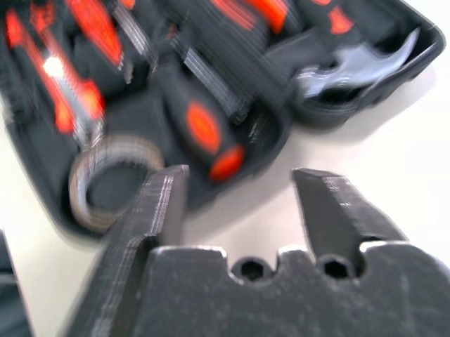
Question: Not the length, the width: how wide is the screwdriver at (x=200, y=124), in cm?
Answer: A gripper closing on the screwdriver at (x=200, y=124) needs an opening of about 3.1 cm.

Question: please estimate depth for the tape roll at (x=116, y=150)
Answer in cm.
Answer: Looking through the camera, the tape roll at (x=116, y=150) is about 17.2 cm away.

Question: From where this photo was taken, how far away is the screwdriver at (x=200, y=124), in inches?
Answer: Relative to the camera, the screwdriver at (x=200, y=124) sits at a depth of 6.9 in.

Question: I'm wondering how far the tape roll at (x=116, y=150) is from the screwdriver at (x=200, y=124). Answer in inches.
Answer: The screwdriver at (x=200, y=124) and the tape roll at (x=116, y=150) are 2.2 in apart.

